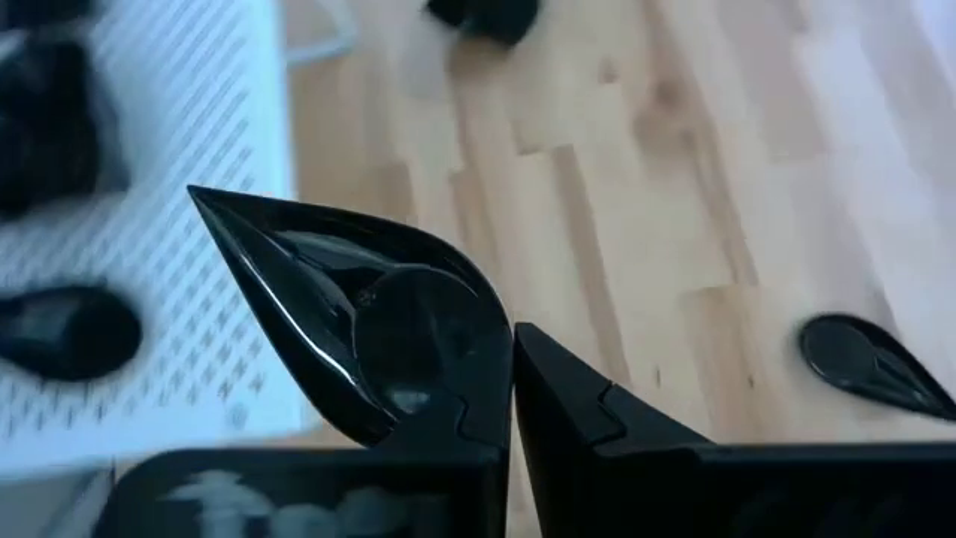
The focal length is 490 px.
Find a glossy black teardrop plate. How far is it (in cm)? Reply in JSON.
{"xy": [852, 351], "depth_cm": 30.6}
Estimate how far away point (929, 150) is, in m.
0.333
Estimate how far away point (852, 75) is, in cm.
35.1
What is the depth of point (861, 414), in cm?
30.8
